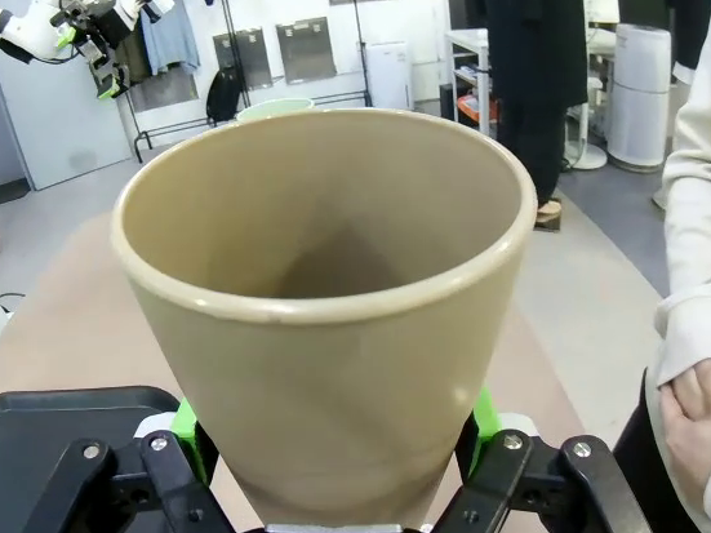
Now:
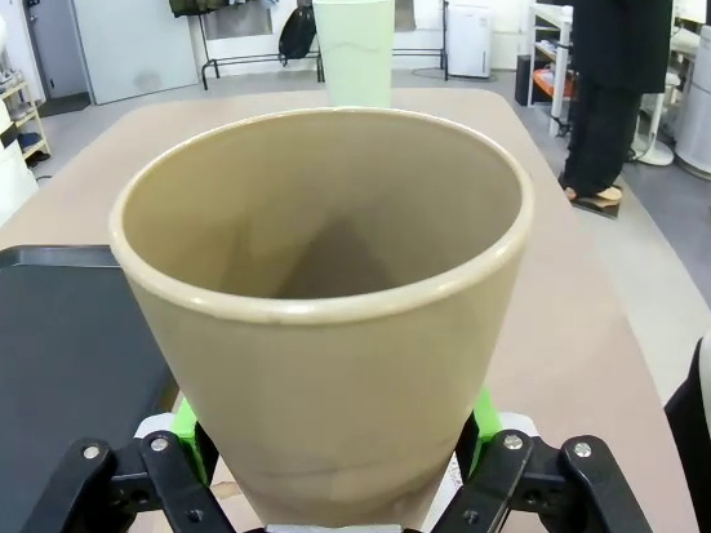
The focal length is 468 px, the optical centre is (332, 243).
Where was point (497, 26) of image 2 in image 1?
[416, 58]
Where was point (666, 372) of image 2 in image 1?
[632, 370]
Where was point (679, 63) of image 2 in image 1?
[599, 65]
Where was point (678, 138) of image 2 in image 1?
[608, 138]
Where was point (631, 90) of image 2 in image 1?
[555, 103]
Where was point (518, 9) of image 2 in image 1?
[434, 38]
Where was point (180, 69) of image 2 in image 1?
[112, 145]
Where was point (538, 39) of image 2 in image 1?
[458, 66]
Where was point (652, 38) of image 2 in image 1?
[568, 52]
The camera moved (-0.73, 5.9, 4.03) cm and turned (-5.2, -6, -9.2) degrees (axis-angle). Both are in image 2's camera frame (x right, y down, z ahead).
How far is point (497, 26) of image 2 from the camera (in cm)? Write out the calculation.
In image 1: (416, 58)
Lens distortion: too large to triangulate
Depth by eye ≈ 333.8 cm
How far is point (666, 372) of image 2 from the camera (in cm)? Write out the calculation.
In image 1: (632, 370)
Lens distortion: too large to triangulate
Depth by eye ≈ 116.2 cm
